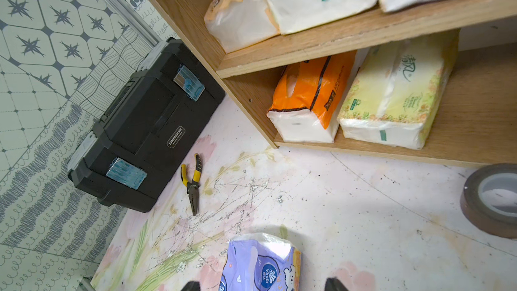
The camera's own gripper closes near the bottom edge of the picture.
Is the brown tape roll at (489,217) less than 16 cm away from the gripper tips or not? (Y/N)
N
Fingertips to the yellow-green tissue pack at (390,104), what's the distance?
232 mm
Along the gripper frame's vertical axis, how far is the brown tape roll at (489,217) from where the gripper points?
down by 22 mm
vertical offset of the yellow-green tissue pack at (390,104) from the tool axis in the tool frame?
up by 49 mm
